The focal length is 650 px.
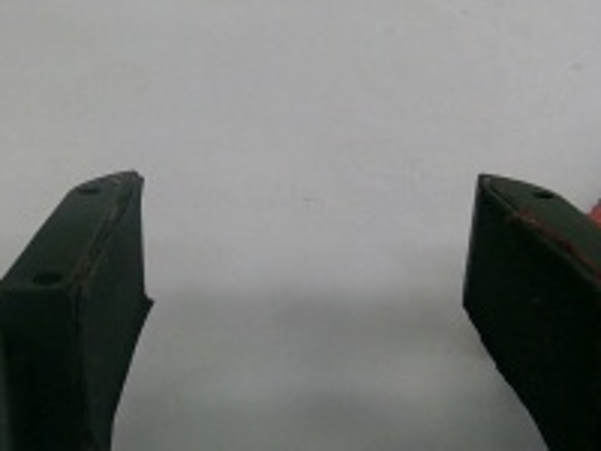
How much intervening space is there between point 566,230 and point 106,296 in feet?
0.187

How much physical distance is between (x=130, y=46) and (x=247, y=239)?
2.71 inches

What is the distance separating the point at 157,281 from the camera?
0.426 feet

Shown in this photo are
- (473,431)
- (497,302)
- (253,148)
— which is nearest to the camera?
(497,302)

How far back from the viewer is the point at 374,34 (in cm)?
18.5

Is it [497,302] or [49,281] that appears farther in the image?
[497,302]

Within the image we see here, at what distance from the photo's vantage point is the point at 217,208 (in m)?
0.142

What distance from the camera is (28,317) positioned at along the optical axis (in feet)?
0.219

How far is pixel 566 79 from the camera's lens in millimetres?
183

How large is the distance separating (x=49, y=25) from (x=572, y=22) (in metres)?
0.153

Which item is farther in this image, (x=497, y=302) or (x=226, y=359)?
(x=226, y=359)

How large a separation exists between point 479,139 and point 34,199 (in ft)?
0.349

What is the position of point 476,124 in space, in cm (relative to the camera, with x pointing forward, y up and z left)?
(16.8, 2.6, -4.4)

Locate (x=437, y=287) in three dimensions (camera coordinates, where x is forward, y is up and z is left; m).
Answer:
(0.138, -0.012, -0.028)

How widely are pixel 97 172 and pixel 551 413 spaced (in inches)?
4.05

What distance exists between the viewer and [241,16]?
0.599 feet

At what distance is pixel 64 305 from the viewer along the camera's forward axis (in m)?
0.067

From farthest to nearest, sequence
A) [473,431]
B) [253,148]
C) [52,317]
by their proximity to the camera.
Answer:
[253,148] → [473,431] → [52,317]

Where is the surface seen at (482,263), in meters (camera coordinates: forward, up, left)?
(0.099, -0.005, -0.026)

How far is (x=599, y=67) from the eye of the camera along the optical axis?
18.8 cm

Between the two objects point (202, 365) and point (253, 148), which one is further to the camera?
point (253, 148)

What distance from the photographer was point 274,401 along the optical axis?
119 millimetres
